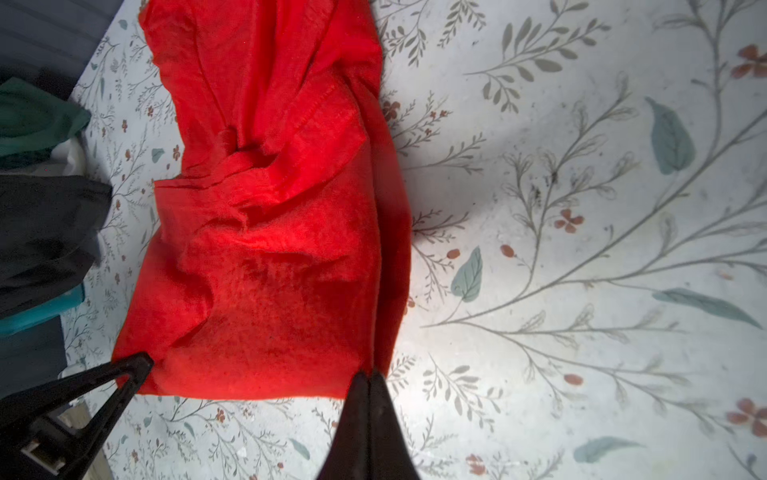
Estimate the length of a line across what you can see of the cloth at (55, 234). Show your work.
Real size ~ 16.3 cm
Edges: (55, 177), (55, 297)
Size in the image = 297 - 177 = 120 px
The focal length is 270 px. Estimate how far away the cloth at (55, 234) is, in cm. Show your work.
Depth = focal length * real size / size in the image = 270 * 16.3 / 120 = 36.7 cm
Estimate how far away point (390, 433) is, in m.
0.066
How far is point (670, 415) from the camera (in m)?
0.127
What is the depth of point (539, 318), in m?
0.151
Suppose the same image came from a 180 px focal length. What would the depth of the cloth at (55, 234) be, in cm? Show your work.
Depth = focal length * real size / size in the image = 180 * 16.3 / 120 = 24.4 cm
